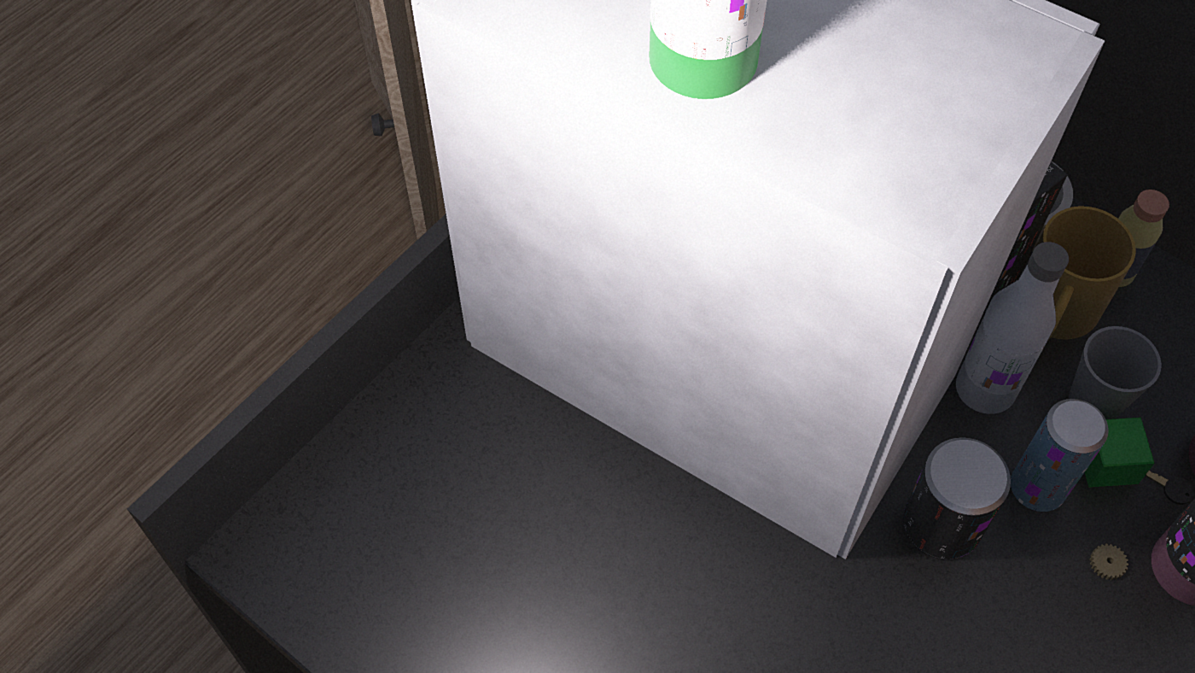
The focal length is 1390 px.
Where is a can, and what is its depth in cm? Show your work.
Pixel: (956, 498)
Edges: (919, 476), (992, 520)
Apparent size = √((992 - 919)² + (520 - 476)²) = 85 px
True size ≈ 7.2 cm
Depth = focal length · true size / apparent size = 1390 · 7.2 / 85 = 117.7 cm
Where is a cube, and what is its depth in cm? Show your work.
Pixel: (1122, 455)
Edges: (1116, 418), (1120, 484)
Apparent size = √((1120 - 1116)² + (484 - 418)²) = 66 px
True size ≈ 6.2 cm
Depth = focal length · true size / apparent size = 1390 · 6.2 / 66 = 130.6 cm
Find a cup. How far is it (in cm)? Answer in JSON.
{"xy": [1116, 367], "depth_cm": 135.6}
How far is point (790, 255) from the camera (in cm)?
96.4
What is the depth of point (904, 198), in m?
0.91
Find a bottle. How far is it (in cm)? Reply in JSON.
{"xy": [1012, 334], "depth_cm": 124.8}
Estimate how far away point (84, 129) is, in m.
2.40
